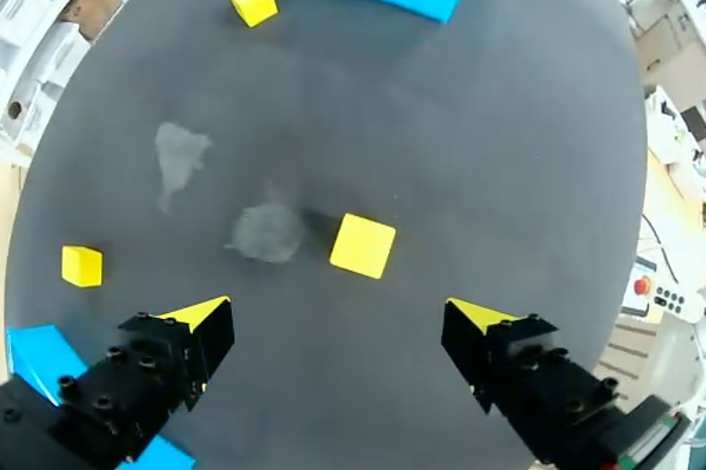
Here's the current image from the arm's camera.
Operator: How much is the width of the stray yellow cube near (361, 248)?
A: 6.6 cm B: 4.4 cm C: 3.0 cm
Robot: C
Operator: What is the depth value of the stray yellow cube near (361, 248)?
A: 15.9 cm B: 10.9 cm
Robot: A
